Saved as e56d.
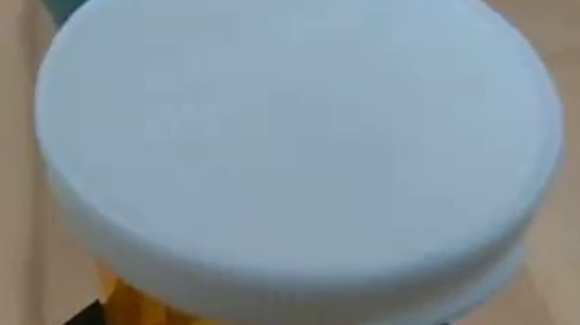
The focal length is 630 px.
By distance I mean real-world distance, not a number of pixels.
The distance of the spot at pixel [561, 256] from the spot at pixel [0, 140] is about 10 in.
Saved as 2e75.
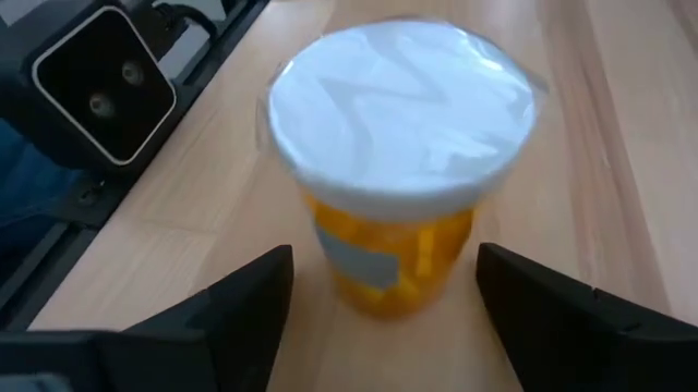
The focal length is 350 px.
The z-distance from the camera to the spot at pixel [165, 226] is 5 in.
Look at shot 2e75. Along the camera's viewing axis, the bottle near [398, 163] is 2 in out.
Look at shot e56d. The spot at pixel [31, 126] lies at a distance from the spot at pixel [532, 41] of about 10 in.
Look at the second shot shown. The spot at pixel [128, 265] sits 5 in from the camera.
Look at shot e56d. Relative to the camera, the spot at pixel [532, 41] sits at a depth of 13 in.
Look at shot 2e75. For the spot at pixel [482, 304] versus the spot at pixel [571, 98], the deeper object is the spot at pixel [571, 98].
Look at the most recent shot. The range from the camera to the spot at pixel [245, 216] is 5 in.
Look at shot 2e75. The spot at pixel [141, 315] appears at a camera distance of 4 in.
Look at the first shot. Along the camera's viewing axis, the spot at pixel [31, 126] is 12 in out.
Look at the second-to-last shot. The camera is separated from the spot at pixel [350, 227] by 2 in.
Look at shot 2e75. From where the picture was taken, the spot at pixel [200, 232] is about 5 in away.
